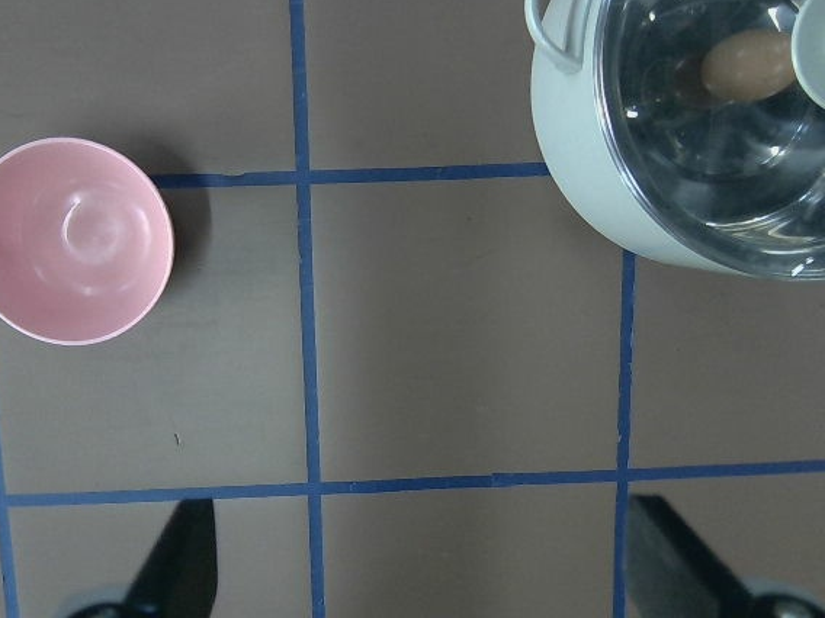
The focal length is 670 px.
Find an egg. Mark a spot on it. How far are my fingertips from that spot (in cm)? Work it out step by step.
Where the fingertips would meet: pixel (416, 513), depth: about 16.0 cm
Egg: pixel (748, 67), depth: about 40.9 cm
Forward = object depth - fingertip depth = 40.9 - 16.0 = 24.9 cm
Right of the fingertips: about 22.1 cm
Down from the fingertips: about -18.1 cm
Total distance = sqrt(forward^2 + right^2 + down^2) = sqrt(24.9^2 + 22.1^2 + (-18.1)^2) = 37.9 cm
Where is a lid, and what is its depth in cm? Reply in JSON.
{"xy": [726, 171], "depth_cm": 45.0}
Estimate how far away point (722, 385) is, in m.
0.511
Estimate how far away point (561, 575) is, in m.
0.528
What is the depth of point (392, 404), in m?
0.507
